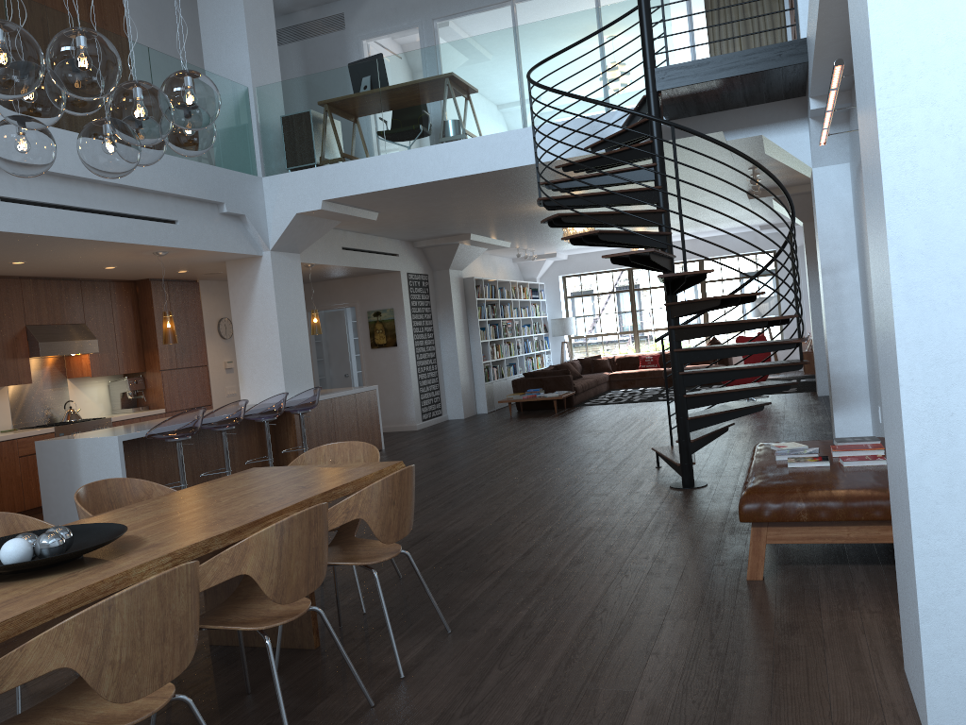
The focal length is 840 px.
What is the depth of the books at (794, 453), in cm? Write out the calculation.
Endpoints: (775, 456), (819, 450)
Actual size ~ 27.1 cm
Size in pixels = sqrt((819 - 775)**2 + (456 - 450)**2) = 44 px
Depth = focal length * actual size / size in pixels = 840 * 27.1 / 44 = 517.4 cm
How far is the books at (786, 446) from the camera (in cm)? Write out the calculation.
Endpoints: (770, 448), (807, 445)
Actual size ~ 23.9 cm
Size in pixels = sqrt((807 - 770)**2 + (448 - 445)**2) = 37 px
Depth = focal length * actual size / size in pixels = 840 * 23.9 / 37 = 542.6 cm
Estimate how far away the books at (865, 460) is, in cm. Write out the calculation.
Endpoints: (839, 461), (886, 460)
Actual size ~ 26.2 cm
Size in pixels = sqrt((886 - 839)**2 + (461 - 460)**2) = 47 px
Depth = focal length * actual size / size in pixels = 840 * 26.2 / 47 = 468.3 cm
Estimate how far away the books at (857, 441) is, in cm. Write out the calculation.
Endpoints: (832, 441), (882, 440)
Actual size ~ 31.6 cm
Size in pixels = sqrt((882 - 832)**2 + (441 - 440)**2) = 50 px
Depth = focal length * actual size / size in pixels = 840 * 31.6 / 50 = 530.9 cm
